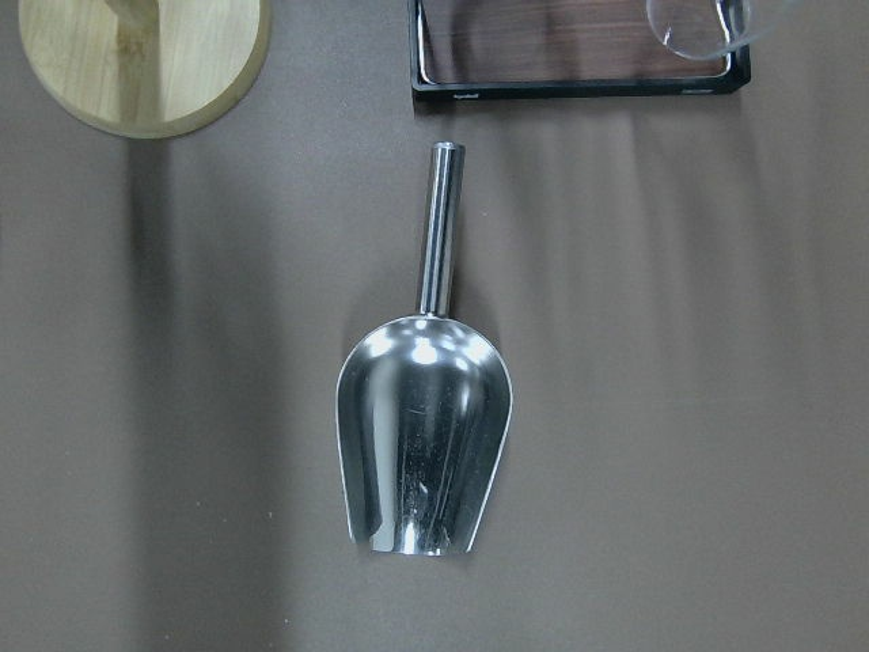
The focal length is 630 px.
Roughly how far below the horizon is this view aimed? 86 deg
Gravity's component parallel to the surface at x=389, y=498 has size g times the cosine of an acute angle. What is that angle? 77 deg
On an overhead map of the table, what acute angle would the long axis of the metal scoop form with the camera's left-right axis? 89 deg
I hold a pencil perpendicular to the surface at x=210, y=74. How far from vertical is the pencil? 0 deg
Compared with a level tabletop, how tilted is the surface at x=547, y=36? 2 deg
